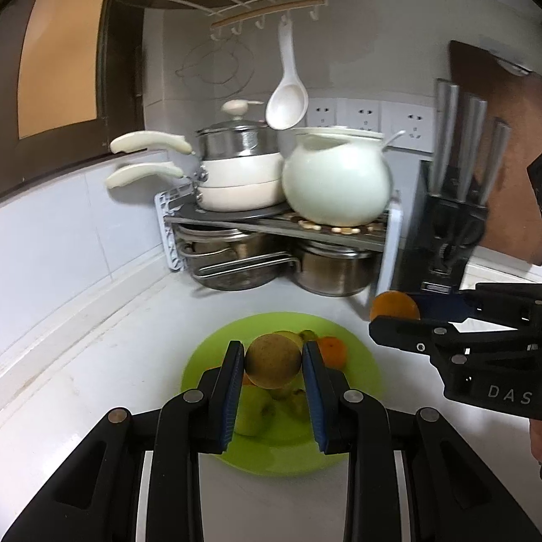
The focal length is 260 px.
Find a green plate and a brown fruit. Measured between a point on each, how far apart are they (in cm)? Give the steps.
Green plate: at (286, 450), depth ≈ 19.8 cm
Brown fruit: at (272, 356), depth ≈ 11.6 cm
Gap across the image ≈ 11.9 cm
Depth gap = 19.8 - 11.6 = 8.2 cm
Distance = √(gap across the image² + depth gap²) = √(11.9² + 8.2²) = 14.5 cm
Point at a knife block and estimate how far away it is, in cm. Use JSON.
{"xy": [445, 226], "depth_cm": 24.9}
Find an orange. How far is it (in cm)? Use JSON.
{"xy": [390, 303], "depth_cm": 14.8}
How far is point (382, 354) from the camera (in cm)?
30.5
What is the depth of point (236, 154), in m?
0.362
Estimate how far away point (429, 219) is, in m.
0.258
